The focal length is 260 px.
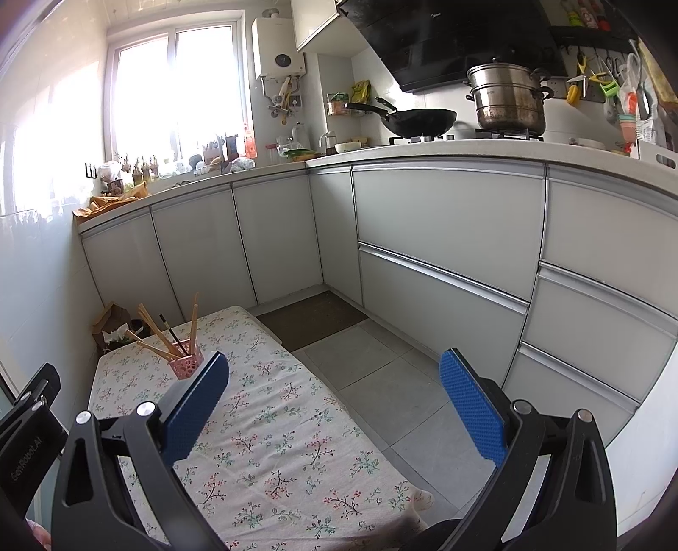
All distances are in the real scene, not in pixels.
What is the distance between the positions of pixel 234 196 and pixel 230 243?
0.735 feet

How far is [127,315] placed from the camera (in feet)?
2.794

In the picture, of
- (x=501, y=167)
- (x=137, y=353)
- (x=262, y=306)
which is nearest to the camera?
(x=501, y=167)

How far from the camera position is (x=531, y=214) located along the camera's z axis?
433mm

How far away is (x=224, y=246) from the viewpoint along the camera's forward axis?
3.818 ft

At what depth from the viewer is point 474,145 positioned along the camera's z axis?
479 millimetres

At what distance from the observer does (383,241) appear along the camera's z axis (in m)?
0.936

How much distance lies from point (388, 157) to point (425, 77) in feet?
2.271

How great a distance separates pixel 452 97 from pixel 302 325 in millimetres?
1375

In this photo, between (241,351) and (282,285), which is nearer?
(241,351)

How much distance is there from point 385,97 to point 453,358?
1672 millimetres

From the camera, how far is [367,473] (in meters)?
0.318

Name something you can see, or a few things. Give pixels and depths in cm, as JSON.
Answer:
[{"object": "holder", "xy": [187, 365], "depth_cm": 49.1}, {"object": "wok", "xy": [420, 121], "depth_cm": 82.7}]

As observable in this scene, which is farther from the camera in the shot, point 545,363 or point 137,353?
point 137,353

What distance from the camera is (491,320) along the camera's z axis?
0.613 m

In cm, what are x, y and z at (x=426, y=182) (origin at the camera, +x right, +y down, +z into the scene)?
(26.3, -27.7, 67.0)

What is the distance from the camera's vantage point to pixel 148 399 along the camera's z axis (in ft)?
1.552

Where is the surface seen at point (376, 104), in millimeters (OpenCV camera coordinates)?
(268, -1109, 1361)
